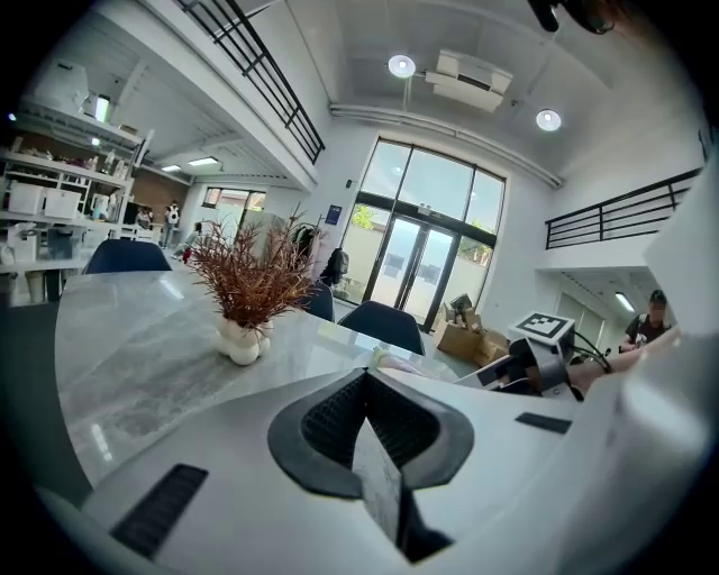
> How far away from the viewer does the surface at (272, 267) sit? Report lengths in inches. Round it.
10 inches
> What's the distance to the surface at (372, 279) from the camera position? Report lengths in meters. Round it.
3.88 meters
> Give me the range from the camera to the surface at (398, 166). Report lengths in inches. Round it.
145 inches
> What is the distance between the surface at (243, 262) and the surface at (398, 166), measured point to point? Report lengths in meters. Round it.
4.69 meters
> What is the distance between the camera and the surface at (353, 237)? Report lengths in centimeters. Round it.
389 centimeters
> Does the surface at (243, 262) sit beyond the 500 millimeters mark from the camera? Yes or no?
no
